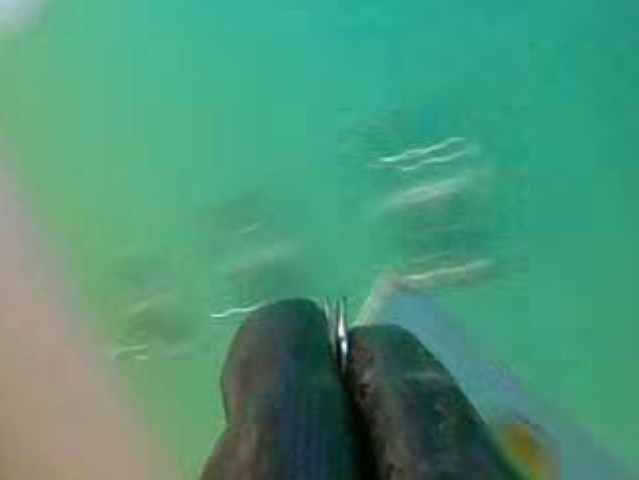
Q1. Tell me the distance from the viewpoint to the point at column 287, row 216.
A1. about 26.8 cm

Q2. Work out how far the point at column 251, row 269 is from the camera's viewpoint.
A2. about 29.5 cm

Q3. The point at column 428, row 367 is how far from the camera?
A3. about 7.7 cm

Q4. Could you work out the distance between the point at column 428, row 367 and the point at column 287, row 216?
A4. about 19.3 cm

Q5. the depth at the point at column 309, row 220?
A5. about 26.0 cm

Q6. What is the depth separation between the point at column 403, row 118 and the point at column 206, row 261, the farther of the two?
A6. about 9.7 cm

